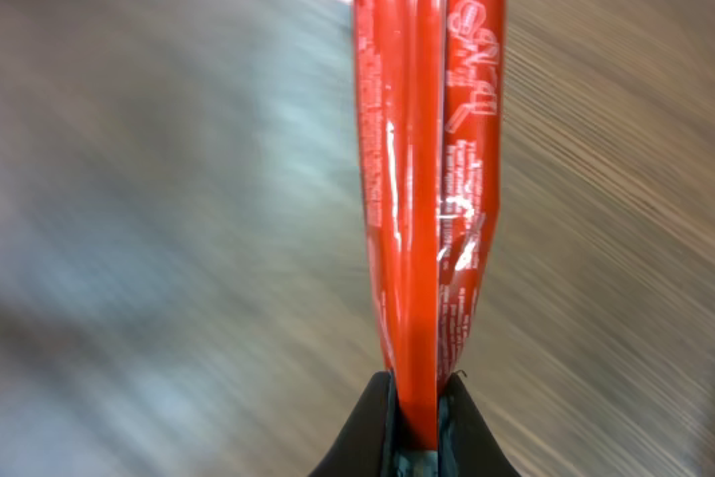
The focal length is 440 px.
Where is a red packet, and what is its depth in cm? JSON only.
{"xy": [427, 35], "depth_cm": 7.1}
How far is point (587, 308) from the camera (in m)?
0.212
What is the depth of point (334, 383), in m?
0.223
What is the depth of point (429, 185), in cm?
7.5
